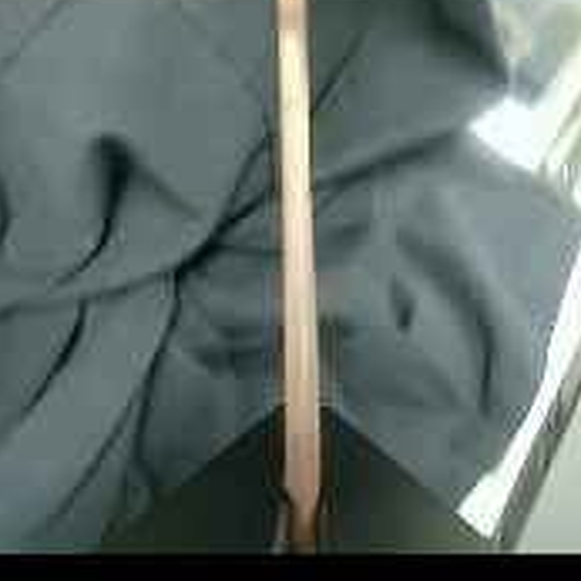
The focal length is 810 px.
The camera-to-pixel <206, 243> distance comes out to 38.5 centimetres.
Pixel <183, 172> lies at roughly 37.3 centimetres from the camera.
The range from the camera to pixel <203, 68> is 38.6 centimetres.
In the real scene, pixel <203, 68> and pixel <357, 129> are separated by 9.6 centimetres, point to point.
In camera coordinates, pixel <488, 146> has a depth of 48.1 centimetres.
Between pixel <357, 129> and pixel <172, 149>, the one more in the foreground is pixel <172, 149>.
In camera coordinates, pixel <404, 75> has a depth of 44.4 centimetres.
